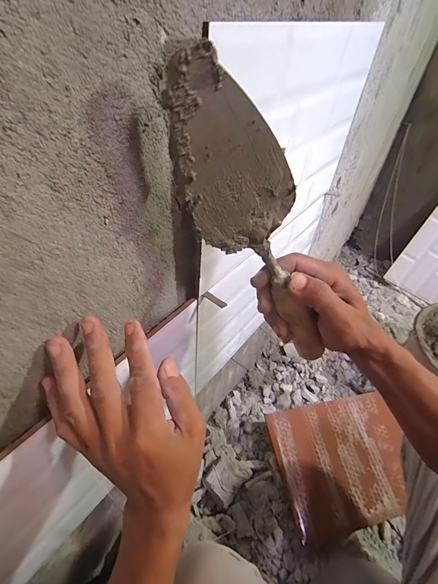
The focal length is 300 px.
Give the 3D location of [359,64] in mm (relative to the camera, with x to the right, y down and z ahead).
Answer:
(202, -327, 437)

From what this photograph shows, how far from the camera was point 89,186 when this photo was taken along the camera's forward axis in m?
0.207

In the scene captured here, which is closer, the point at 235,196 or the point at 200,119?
the point at 200,119

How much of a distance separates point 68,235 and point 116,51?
11.6 cm

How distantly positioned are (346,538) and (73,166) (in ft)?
2.587

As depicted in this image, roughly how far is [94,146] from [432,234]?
1.208 metres

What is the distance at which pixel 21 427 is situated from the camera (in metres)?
0.252

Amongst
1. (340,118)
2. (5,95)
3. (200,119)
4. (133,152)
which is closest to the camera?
(5,95)

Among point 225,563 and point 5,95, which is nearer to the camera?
point 5,95

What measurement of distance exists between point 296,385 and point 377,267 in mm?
655

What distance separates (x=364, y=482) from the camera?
2.171ft

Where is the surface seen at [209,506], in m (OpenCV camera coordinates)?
(-0.021, 0.460, 0.652)

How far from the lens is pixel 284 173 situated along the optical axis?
0.249 m

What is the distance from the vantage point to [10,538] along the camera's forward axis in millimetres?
299

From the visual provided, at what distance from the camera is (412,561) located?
1.436 feet

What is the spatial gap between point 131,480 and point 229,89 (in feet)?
0.944

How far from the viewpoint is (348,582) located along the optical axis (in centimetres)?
57.2

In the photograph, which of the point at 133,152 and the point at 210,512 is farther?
the point at 210,512

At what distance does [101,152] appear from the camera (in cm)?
20.1

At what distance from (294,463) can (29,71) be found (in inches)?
29.55

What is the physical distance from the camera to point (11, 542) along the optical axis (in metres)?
0.303

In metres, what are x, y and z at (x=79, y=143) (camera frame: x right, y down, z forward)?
(-0.086, -0.091, 0.187)

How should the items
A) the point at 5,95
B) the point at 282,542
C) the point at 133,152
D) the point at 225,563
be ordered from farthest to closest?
the point at 282,542
the point at 225,563
the point at 133,152
the point at 5,95
